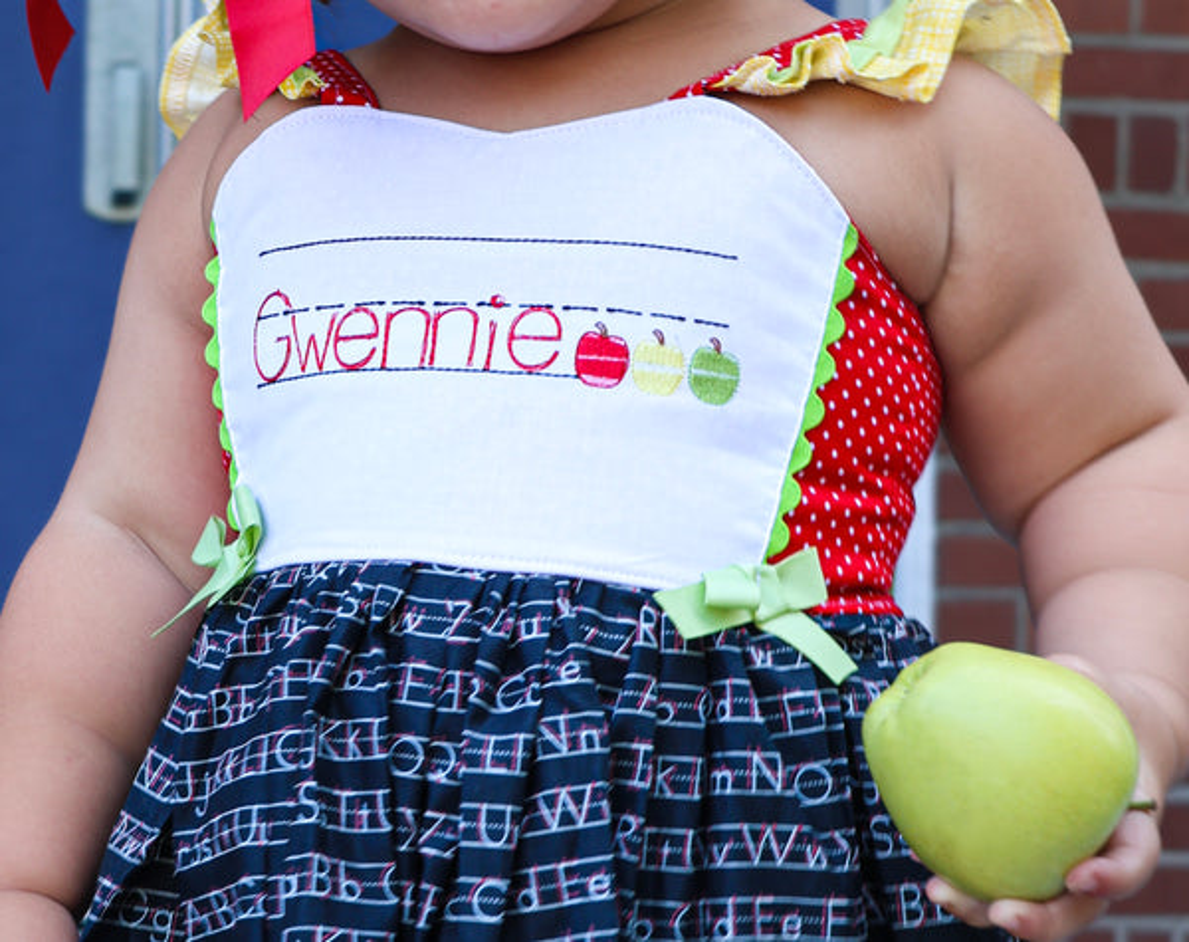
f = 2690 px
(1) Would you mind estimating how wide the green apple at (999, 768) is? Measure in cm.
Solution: approximately 7.3 cm
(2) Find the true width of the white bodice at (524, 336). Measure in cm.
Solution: approximately 18.6 cm
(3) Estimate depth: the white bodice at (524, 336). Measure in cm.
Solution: approximately 82.5 cm
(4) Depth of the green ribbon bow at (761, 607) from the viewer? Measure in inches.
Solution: approximately 31.8 in
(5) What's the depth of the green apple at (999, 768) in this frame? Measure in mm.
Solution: approximately 725 mm
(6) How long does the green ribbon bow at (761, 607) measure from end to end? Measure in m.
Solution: approximately 0.064 m
